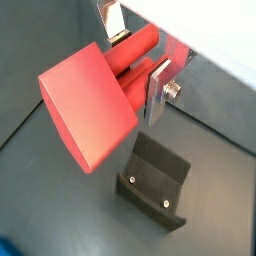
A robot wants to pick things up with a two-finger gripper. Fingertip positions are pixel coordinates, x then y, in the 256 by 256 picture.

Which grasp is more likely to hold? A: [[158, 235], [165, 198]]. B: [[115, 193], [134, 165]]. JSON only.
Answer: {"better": "A", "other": "off_balance"}

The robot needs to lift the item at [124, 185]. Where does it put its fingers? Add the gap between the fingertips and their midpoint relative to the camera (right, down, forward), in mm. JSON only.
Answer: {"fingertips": [[141, 216], [148, 197]], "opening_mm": 29, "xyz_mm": [36, 106, 285]}

